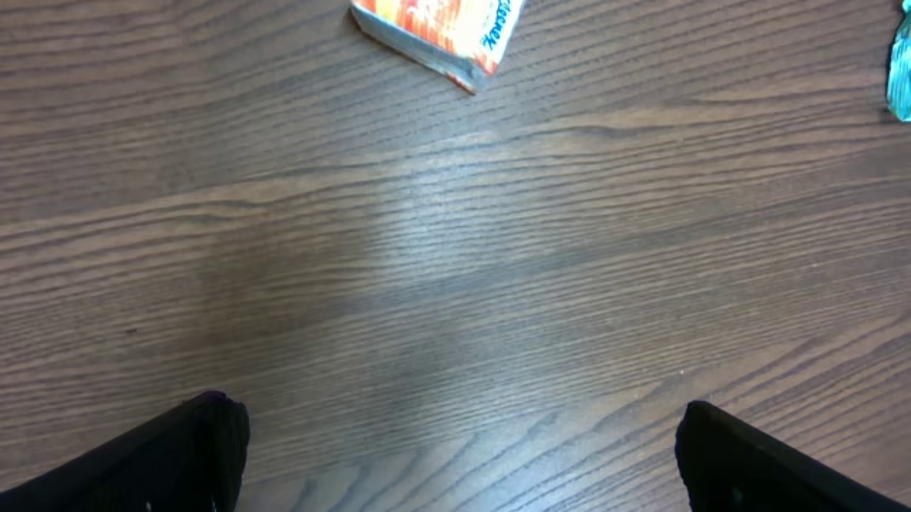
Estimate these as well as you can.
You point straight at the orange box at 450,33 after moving 0 centimetres to the left and 7 centimetres up.
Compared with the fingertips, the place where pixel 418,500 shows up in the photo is lower.
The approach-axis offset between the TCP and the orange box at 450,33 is 17 centimetres.
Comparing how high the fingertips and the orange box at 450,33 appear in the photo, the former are lower.
